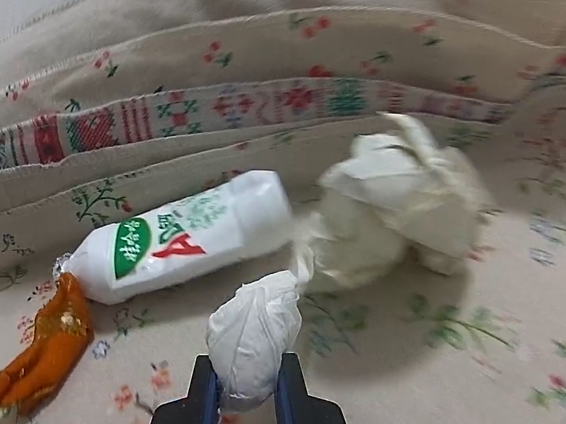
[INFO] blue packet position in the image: blue packet not found
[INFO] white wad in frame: yes
